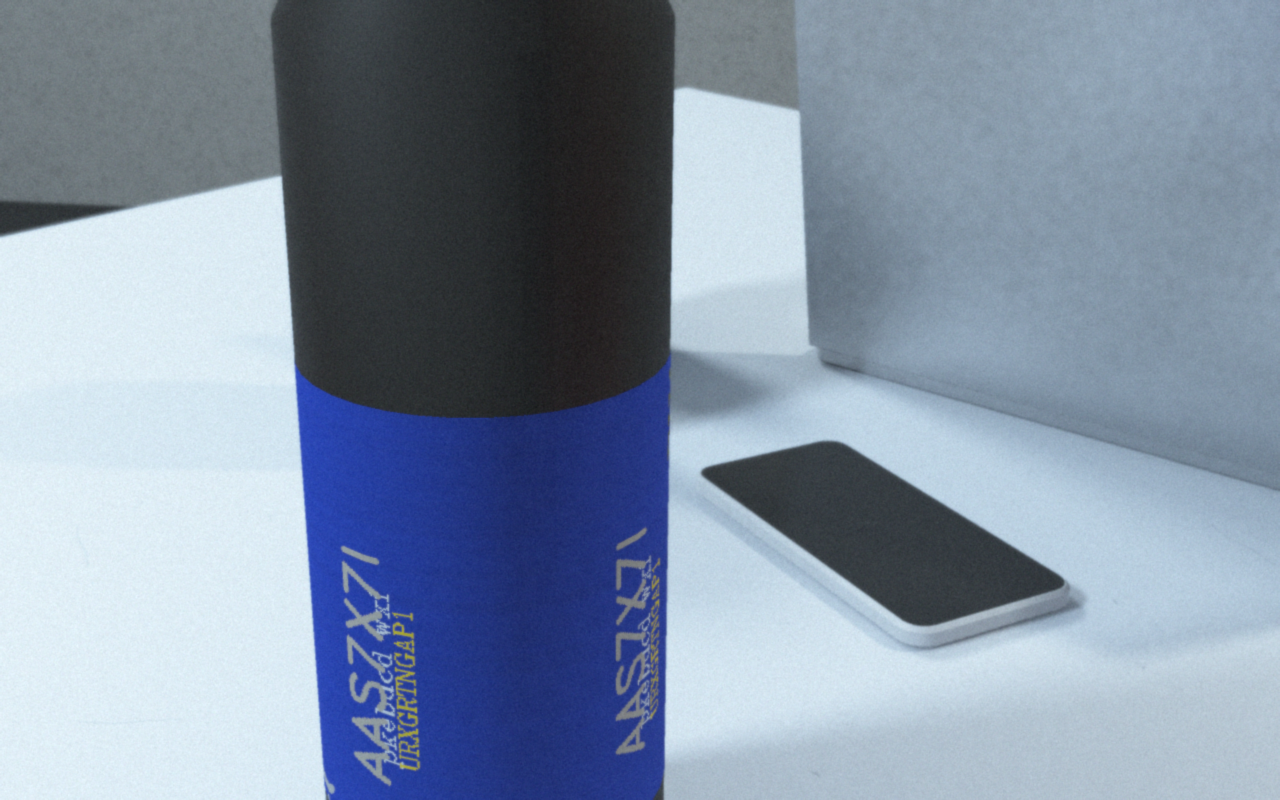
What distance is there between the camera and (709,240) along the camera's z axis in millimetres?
1024

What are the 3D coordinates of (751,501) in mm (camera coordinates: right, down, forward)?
(43, 39, 679)

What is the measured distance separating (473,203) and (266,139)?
4.092 m

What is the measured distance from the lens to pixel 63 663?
0.579m

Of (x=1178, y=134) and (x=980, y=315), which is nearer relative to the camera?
(x=1178, y=134)

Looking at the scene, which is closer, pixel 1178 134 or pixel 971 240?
pixel 1178 134

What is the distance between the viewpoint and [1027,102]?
708 millimetres

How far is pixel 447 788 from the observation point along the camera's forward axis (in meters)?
0.410

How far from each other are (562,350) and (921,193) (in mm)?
418

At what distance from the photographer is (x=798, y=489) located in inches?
27.14

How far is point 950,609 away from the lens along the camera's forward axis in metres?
0.601

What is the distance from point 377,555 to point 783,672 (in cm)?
22.0

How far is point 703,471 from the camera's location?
2.311 feet

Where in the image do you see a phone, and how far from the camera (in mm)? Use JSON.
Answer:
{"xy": [883, 543], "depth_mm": 646}

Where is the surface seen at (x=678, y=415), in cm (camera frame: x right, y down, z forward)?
(1.7, 0.7, 77.9)

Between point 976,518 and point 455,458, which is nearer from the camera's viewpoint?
point 455,458

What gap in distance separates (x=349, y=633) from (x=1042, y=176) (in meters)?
0.414

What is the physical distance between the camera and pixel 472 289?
36.3 centimetres
